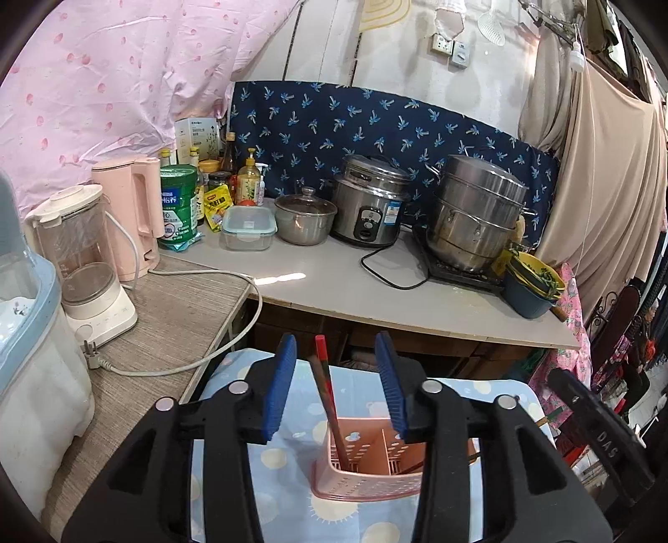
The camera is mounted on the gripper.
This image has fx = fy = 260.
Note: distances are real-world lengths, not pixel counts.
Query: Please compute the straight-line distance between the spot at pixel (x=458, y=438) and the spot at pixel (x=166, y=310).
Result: Best guess: 46.4 centimeters.
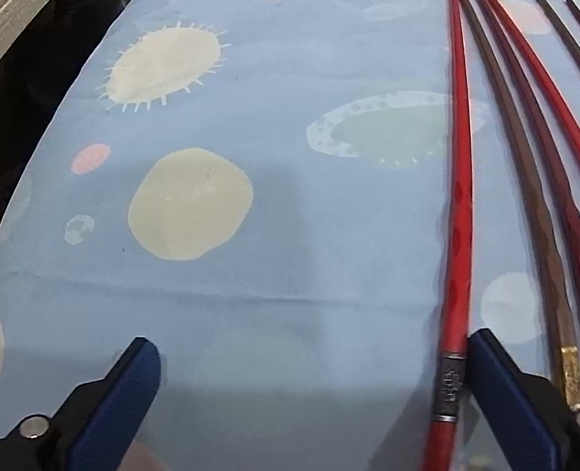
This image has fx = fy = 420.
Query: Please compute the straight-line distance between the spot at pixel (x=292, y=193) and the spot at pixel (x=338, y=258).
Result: Best guess: 2.9 centimeters.
